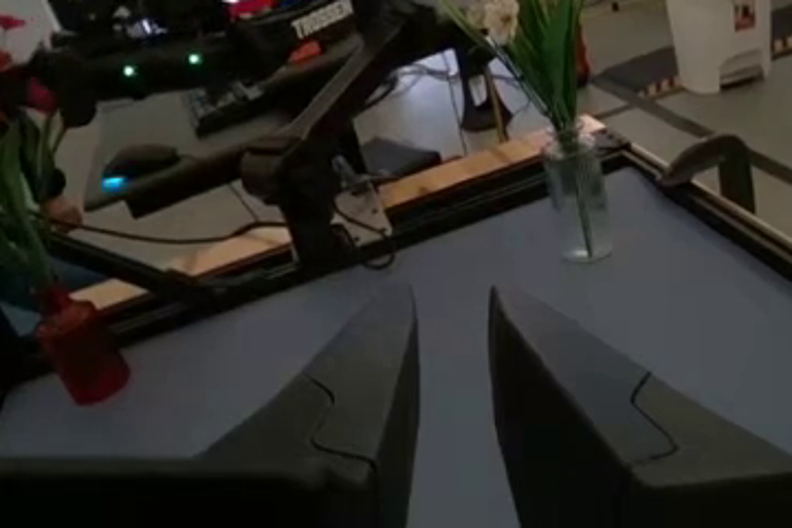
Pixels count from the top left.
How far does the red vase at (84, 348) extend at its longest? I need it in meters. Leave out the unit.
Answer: 0.12
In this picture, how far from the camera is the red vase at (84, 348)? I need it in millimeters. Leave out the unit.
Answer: 689
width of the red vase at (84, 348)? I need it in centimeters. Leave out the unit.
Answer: 6
